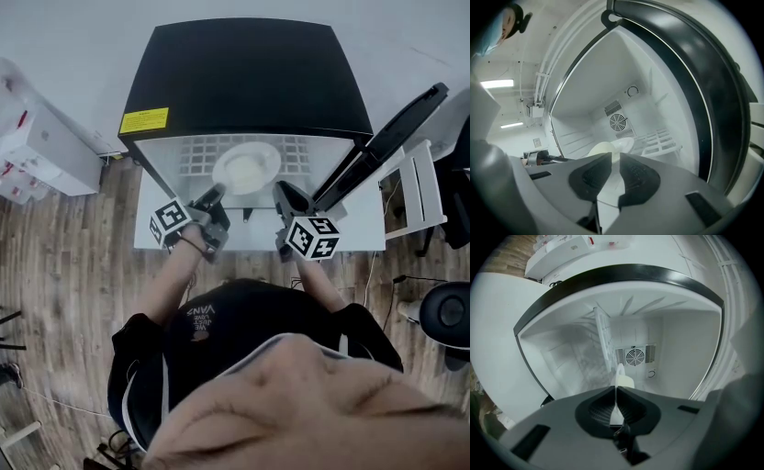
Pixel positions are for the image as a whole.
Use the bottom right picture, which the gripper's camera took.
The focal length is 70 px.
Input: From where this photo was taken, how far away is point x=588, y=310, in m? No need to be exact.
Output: 0.09
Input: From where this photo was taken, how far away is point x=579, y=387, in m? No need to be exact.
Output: 0.25
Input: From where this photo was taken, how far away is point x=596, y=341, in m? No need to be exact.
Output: 0.28
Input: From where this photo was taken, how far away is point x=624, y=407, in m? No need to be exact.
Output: 0.08
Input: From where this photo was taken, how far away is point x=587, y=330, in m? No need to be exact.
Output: 0.26
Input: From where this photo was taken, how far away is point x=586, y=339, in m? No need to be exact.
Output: 0.27
